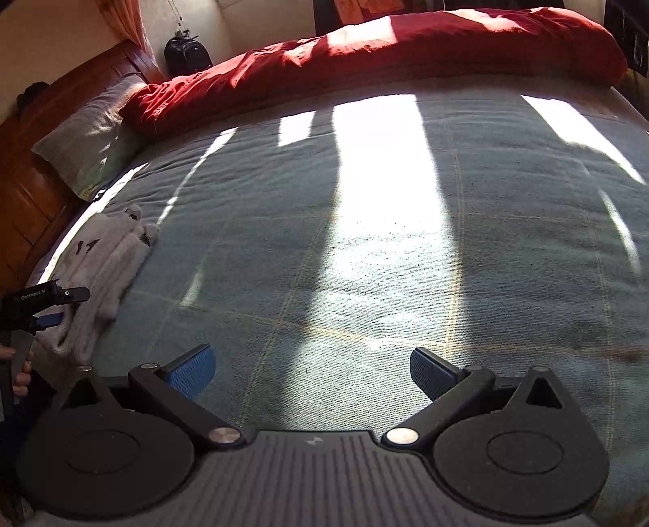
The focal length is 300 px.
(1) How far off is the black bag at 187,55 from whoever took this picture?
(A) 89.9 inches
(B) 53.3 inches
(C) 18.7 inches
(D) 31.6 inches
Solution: (B)
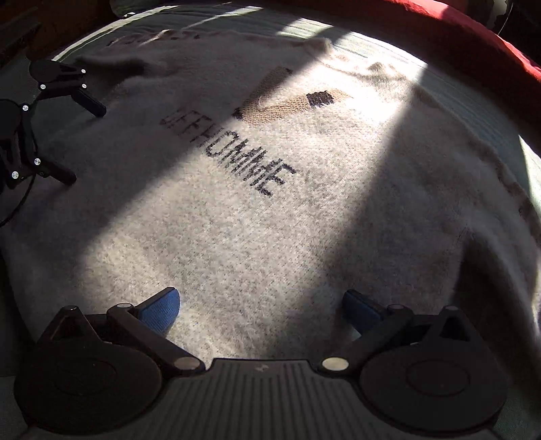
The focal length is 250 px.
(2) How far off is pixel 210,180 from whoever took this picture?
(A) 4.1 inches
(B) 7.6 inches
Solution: (B)
